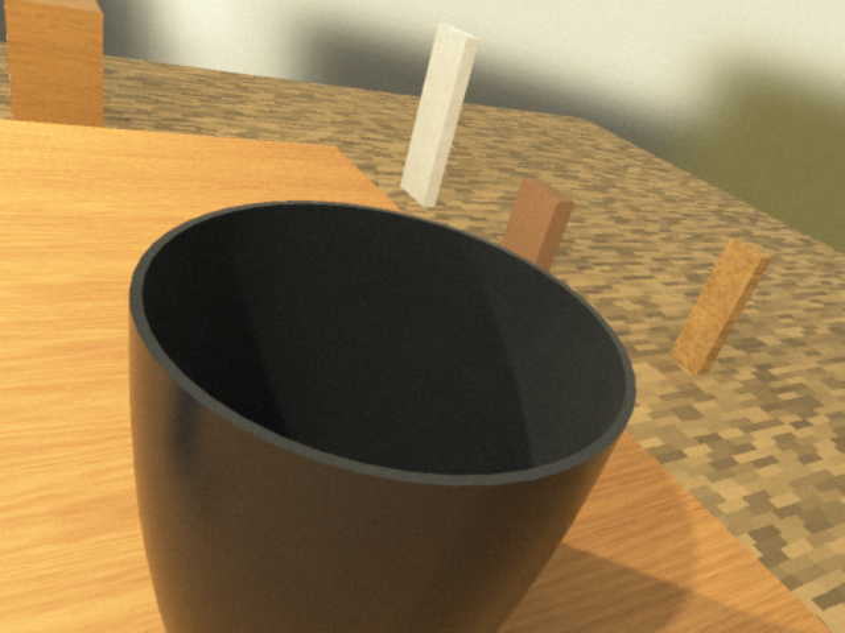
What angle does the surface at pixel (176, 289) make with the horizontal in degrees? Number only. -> 88
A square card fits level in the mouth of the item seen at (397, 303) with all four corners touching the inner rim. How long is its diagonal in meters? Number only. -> 0.216
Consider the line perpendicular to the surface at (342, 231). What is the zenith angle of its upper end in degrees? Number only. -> 89
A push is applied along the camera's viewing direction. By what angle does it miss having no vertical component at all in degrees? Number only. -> 29
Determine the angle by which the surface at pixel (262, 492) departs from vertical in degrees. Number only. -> 1
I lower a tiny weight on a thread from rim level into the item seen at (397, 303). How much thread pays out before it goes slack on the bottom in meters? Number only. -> 0.193
